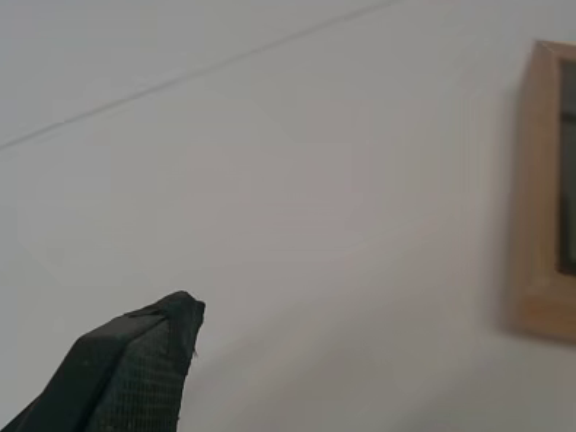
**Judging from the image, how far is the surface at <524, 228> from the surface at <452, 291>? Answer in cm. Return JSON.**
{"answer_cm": 3.2}

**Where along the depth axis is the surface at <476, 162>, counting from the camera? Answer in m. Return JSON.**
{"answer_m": 0.211}

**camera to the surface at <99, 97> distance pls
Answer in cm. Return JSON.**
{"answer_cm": 24.7}

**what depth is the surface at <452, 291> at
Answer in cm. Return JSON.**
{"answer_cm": 17.6}

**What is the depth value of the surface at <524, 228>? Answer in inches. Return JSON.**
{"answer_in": 7.1}

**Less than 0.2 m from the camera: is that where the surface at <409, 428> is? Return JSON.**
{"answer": true}

